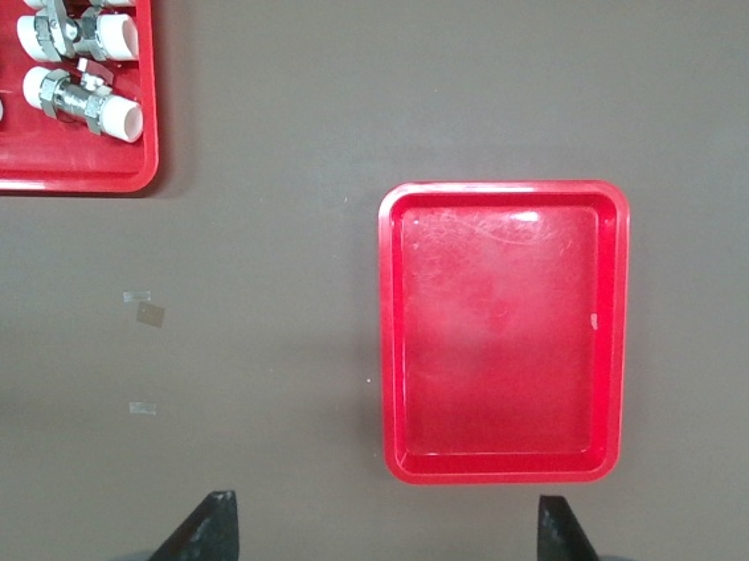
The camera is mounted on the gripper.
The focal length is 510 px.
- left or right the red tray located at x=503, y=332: right
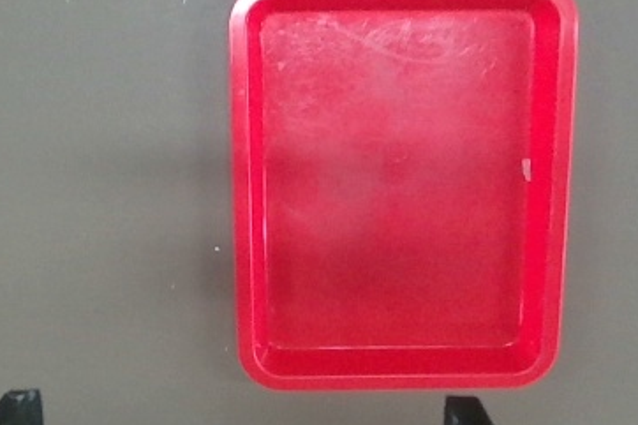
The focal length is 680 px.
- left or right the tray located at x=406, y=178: right
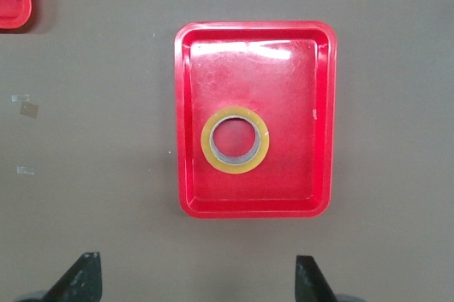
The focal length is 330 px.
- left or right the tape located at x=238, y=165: right
